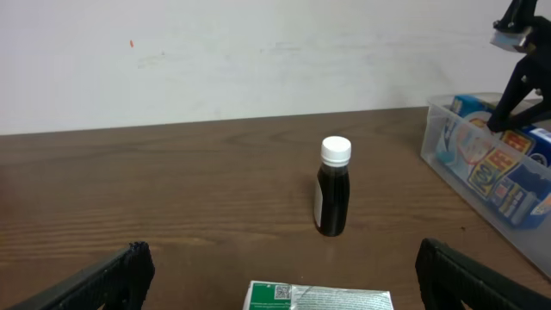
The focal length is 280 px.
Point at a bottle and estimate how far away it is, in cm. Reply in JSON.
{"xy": [333, 182], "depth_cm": 28.9}
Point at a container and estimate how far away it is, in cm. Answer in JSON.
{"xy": [529, 239], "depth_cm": 28.1}
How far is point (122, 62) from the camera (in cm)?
53.0
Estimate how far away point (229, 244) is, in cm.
31.6
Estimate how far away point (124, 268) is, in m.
0.08
